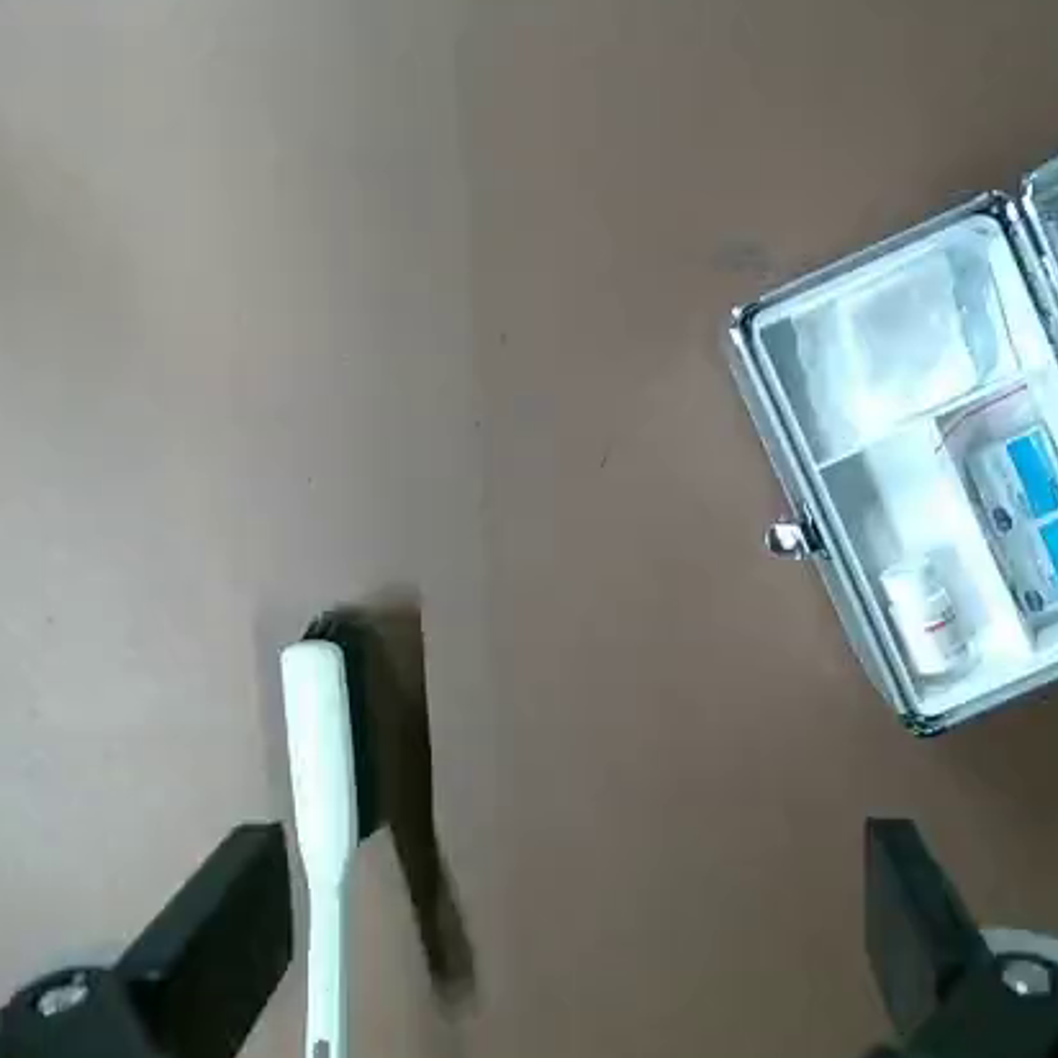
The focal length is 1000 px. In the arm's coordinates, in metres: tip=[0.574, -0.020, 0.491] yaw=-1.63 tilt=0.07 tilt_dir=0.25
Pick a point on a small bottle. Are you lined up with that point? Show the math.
Small bottle: at (928, 625)
Going straight down, the gripper lands at: (647, 533)
Error right in the picture: about 0.152 m
Error up in the picture: about -0.039 m
Picture right, in the arm's axes = (cos(yaw), sin(yaw)) = (cos(-1.63), sin(-1.63)) = (-0.059, -0.998)
Picture up, in the arm's axes = (-sin(yaw), cos(yaw)) = (0.998, -0.059)
Move = error right * picture right + error up * picture up = 0.152 * (-0.059, -0.998) + (-0.039) * (0.998, -0.059) = (-0.048, -0.149) m
New position = tip + move = (0.574, -0.020) + (-0.048, -0.149) = (0.526, -0.169) m
Distance to move = sqrt((-0.048)^2 + (-0.149)^2) = 0.157 m
Lined up (within 0.02 m)? 0.157 >= 0.02, so no
